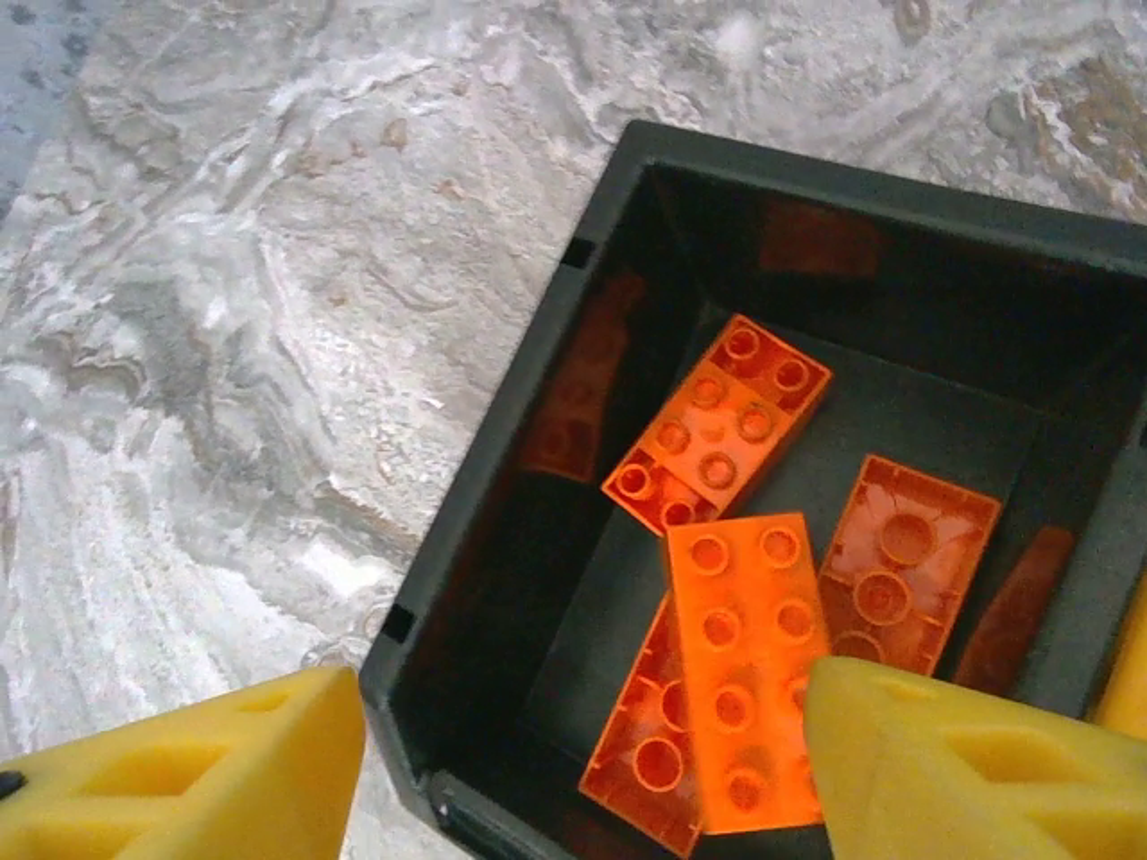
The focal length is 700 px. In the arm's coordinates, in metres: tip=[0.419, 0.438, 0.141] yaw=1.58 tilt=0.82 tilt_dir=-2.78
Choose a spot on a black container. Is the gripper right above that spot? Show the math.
Black container: pixel (470, 593)
Spot straight below the gripper: (689, 678)
Gap right in the picture ~ -0.045 m
Gap up in the picture ~ 0.018 m
Picture right, in the arm's axes = (cos(yaw), sin(yaw)) = (cos(1.58), sin(1.58)) = (-0.009, 1.000)
Picture up, in the arm's axes = (-sin(yaw), cos(yaw)) = (-1.000, -0.009)
Move = gap right * picture right + gap up * picture up = -0.045 * (-0.009, 1.000) + 0.018 * (-1.000, -0.009) = (-0.018, -0.045) m
Target = tip + move = (0.419, 0.438) + (-0.018, -0.045) = (0.401, 0.393) m
Length of the move = sqrt((-0.018)**2 + (-0.045)**2) = 0.048 m
Lined up (within 0.02 m)? 0.048 >= 0.02, so no
